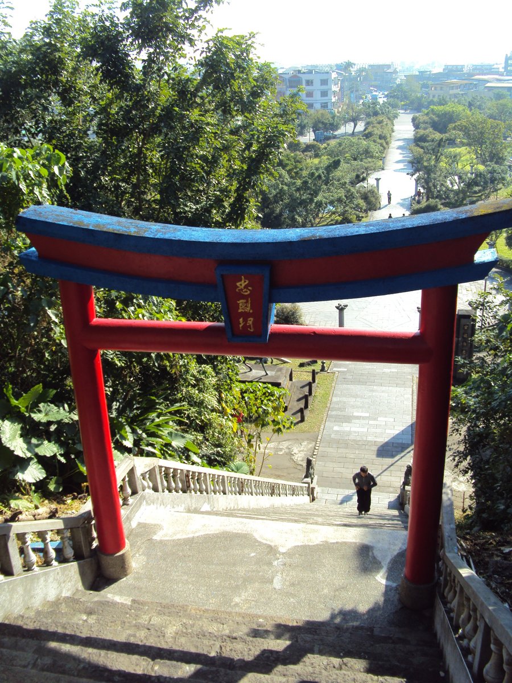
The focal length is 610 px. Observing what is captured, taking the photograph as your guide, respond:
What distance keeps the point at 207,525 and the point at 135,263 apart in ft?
10.5

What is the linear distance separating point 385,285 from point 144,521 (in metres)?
3.56

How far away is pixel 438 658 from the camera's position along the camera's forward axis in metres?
3.87

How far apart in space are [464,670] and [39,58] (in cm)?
1187

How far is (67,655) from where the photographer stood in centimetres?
370

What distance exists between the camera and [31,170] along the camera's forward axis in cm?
580

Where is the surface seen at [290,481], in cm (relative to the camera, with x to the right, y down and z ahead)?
(73, 293, 1271)

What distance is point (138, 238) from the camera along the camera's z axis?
3.62 meters

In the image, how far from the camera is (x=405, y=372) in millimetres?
20594

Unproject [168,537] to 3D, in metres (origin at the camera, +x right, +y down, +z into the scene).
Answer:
(-0.82, 1.82, 5.69)

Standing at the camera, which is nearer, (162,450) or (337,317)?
(162,450)

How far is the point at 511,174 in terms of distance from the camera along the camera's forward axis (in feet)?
144

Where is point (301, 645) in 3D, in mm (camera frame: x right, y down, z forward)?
(296, 1986, 3986)

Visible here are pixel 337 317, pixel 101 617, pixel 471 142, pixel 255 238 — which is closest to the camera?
pixel 255 238

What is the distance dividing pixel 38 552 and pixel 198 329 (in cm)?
216

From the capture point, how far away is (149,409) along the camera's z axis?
750 cm

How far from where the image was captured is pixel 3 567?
410 cm

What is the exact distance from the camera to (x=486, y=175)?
39.6m

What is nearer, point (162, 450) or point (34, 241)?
point (34, 241)

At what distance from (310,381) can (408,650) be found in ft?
50.1

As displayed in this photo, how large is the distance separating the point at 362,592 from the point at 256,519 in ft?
6.08

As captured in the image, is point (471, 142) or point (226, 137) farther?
point (471, 142)

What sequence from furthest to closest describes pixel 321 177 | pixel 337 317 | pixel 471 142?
pixel 471 142
pixel 321 177
pixel 337 317
